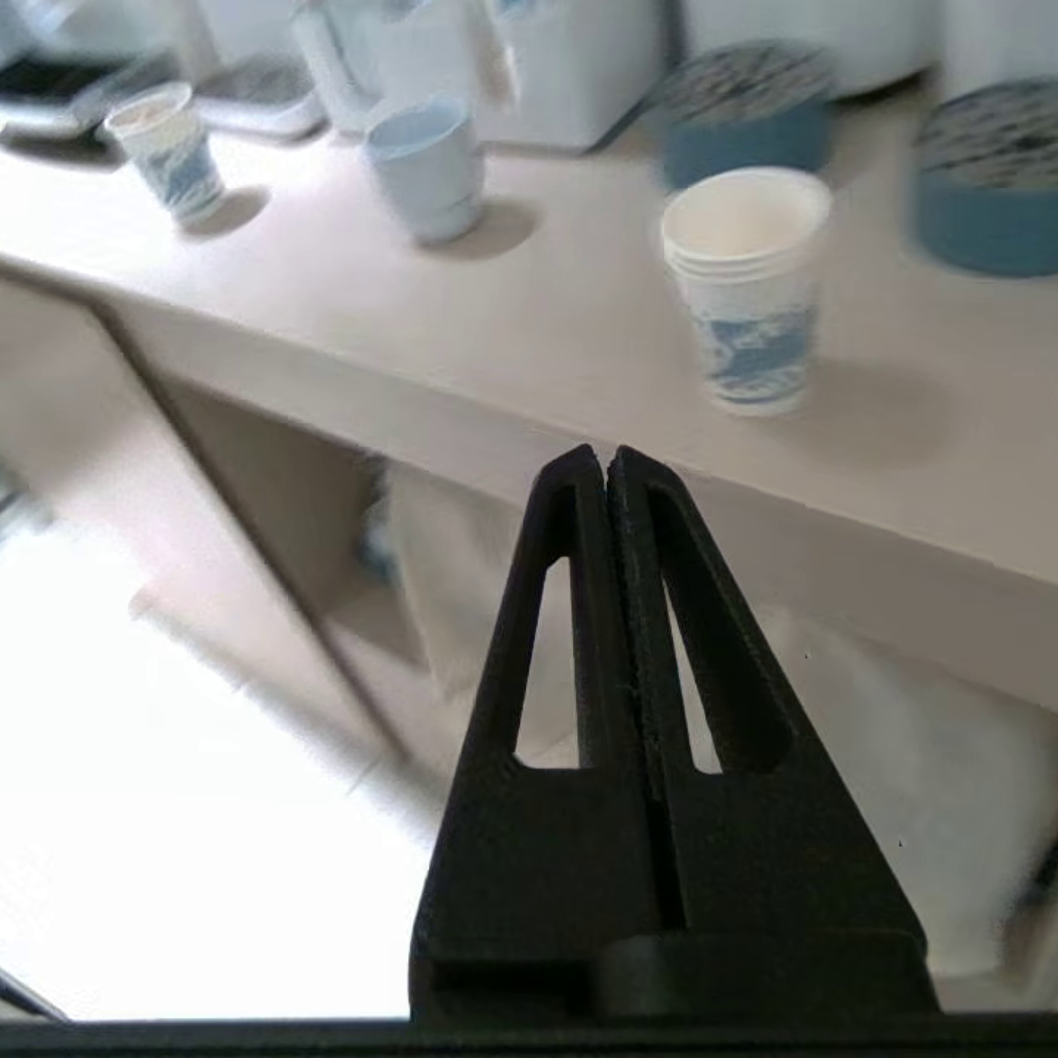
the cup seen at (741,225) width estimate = 2.5 inches.
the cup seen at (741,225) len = 4.4 inches.
